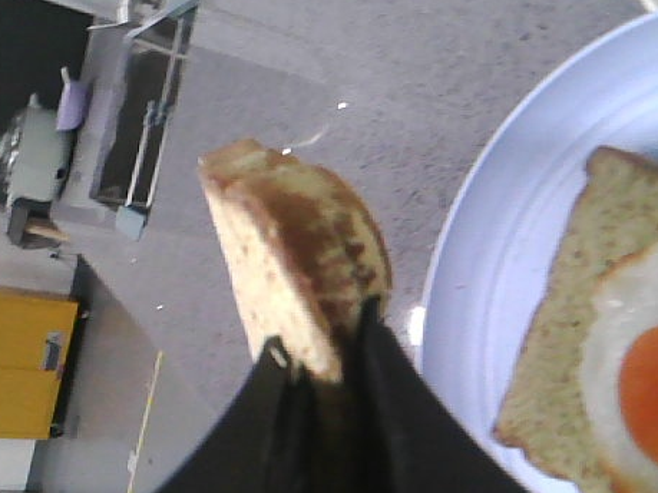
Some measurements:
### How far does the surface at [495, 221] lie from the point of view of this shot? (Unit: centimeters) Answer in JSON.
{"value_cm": 29.4}

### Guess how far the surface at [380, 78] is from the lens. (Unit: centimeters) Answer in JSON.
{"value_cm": 40.8}

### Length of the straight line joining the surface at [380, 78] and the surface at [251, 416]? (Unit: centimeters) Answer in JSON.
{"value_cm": 34.4}

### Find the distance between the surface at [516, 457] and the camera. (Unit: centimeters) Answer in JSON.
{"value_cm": 26.6}

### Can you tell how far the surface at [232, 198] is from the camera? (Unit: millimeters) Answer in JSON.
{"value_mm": 114}

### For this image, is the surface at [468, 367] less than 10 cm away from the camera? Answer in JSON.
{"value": false}

